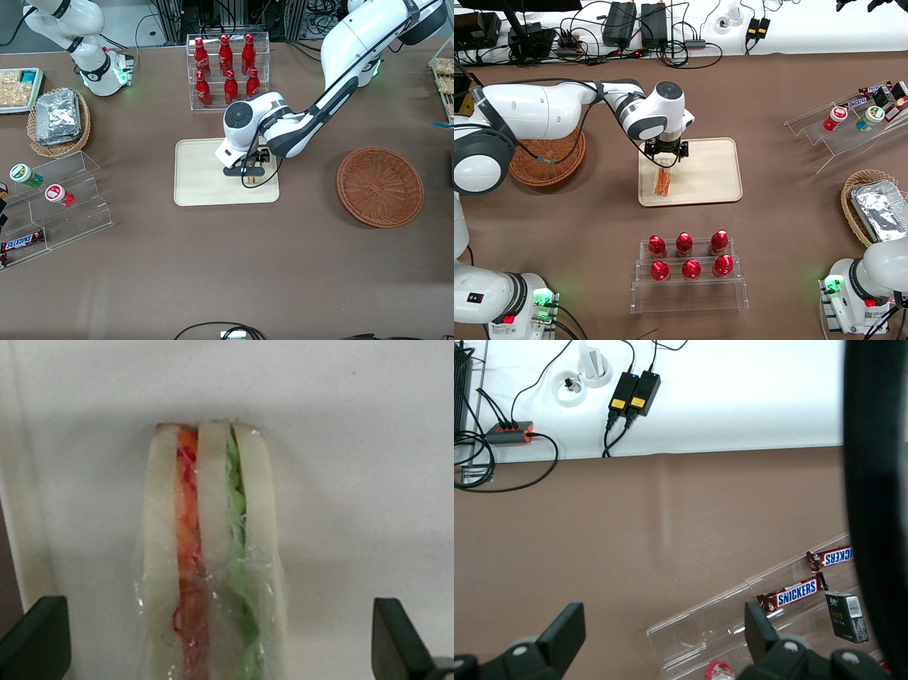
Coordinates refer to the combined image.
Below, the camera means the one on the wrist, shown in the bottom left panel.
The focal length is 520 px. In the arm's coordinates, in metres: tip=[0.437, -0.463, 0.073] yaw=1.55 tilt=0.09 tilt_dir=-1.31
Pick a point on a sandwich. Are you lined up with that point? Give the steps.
Sandwich: at (213, 579)
Spot straight below the gripper: (232, 579)
Gap right in the image ≈ -0.007 m
Gap up in the image ≈ 0.000 m
Image right, in the arm's axes = (cos(yaw), sin(yaw)) = (cos(1.55), sin(1.55)) = (0.021, 1.000)
Image up, in the arm's axes = (-sin(yaw), cos(yaw)) = (-1.000, 0.021)
Move = gap right × image right + gap up × image up = -0.007 × (0.021, 1.000) + 0.000 × (-1.000, 0.021) = (0.000, -0.007) m
Goal = tip + move = (0.437, -0.463) + (0.000, -0.007) = (0.437, -0.470) m
Length of the move = √(0.000² + (-0.007)²) = 0.007 m
Lined up (within 0.02 m)? 0.007 < 0.02, so yes
